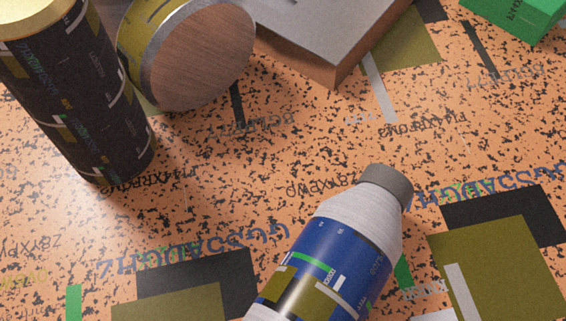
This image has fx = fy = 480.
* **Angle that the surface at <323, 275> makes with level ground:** 2°
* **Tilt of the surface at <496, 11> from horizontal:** 90°
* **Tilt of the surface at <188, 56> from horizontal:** 90°
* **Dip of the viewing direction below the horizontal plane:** 60°
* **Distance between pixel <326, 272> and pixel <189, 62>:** 148 mm
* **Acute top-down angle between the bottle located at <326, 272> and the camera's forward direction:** 36°
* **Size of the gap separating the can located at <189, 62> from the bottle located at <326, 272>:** 112 mm
